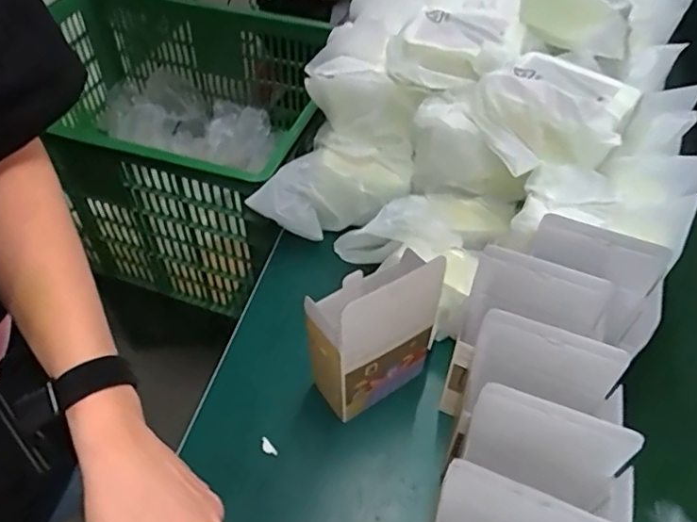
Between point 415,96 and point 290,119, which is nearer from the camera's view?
point 415,96

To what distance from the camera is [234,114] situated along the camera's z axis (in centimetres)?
123.8

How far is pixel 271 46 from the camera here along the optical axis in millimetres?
1170

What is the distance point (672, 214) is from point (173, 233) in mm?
756

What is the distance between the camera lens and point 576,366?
514mm

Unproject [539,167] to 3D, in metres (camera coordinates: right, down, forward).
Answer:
(0.209, -0.104, 0.634)

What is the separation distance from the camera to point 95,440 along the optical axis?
0.364m

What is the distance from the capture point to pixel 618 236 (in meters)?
0.550

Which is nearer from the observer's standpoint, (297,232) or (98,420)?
(98,420)

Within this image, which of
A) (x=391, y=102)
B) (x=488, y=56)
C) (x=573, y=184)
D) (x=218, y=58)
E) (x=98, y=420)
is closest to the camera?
(x=98, y=420)

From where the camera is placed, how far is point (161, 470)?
0.385 m

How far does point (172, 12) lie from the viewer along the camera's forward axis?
47.44 inches

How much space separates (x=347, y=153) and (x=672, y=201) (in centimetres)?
40.7

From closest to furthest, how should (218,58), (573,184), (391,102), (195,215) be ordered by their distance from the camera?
(573,184)
(391,102)
(195,215)
(218,58)

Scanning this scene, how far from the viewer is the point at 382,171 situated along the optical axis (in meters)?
0.796

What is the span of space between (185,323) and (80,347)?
81.8cm

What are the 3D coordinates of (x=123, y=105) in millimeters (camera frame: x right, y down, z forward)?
(-537, -372, 1308)

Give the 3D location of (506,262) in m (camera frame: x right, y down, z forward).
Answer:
(0.150, 0.000, 0.555)

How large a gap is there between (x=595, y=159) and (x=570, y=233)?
3.64 inches

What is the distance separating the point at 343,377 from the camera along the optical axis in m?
0.596

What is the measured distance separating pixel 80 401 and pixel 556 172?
19.92 inches

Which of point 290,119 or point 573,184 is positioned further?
point 290,119

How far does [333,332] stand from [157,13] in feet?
3.308
